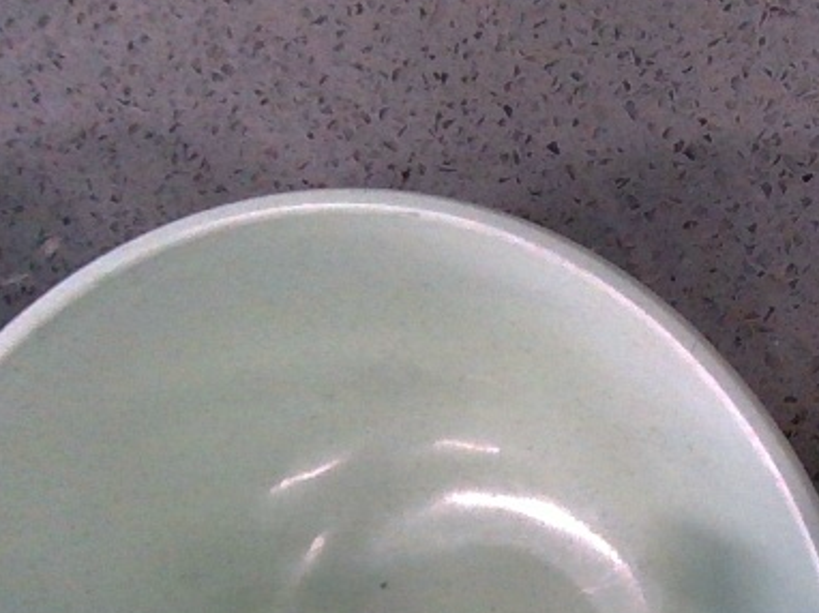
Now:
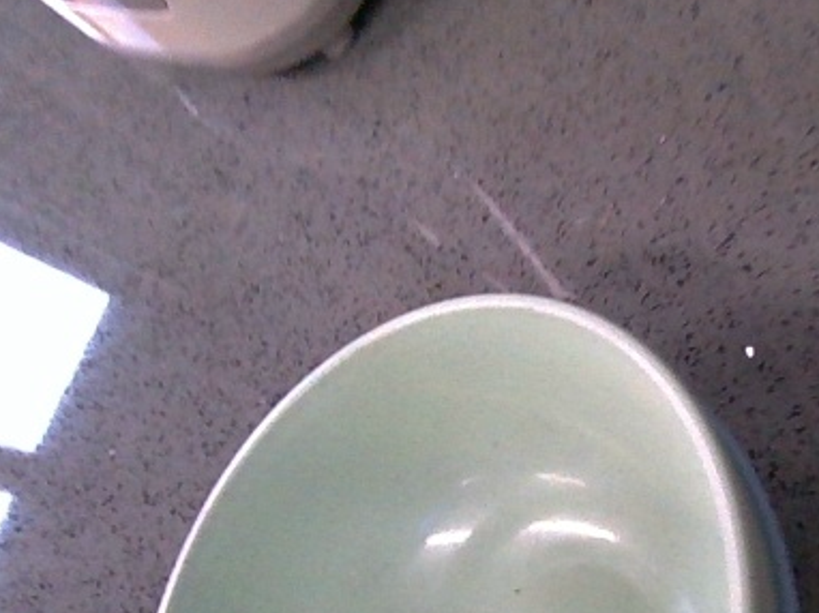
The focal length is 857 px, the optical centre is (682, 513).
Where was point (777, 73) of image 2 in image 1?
out of view
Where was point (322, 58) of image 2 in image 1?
out of view
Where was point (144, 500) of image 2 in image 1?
out of view
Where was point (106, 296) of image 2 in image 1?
out of view
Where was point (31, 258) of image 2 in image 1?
out of view
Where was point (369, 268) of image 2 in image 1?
out of view
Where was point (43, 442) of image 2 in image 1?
out of view
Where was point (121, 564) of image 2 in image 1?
out of view
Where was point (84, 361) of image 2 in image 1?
out of view
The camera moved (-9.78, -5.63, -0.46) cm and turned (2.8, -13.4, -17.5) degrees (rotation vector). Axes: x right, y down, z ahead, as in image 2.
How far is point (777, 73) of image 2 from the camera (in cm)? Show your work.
Match in image 1: out of view, so can't triangulate
Estimated depth ≈ 24.2 cm
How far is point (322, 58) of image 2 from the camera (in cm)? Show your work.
Match in image 1: out of view, so can't triangulate
Estimated depth ≈ 31.7 cm
